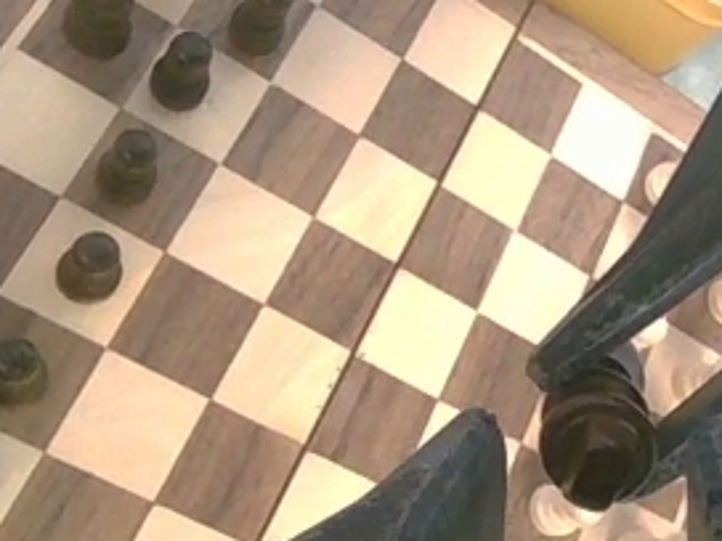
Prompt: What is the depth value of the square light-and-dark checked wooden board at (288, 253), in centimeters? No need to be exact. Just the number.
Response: 35

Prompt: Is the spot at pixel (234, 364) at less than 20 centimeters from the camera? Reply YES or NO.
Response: NO.

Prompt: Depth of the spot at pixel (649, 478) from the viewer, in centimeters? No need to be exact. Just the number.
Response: 16

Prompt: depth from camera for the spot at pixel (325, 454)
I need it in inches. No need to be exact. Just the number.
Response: 13

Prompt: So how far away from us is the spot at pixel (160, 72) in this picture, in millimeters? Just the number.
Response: 337

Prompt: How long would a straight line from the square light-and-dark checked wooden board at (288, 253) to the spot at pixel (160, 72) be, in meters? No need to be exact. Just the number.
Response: 0.06

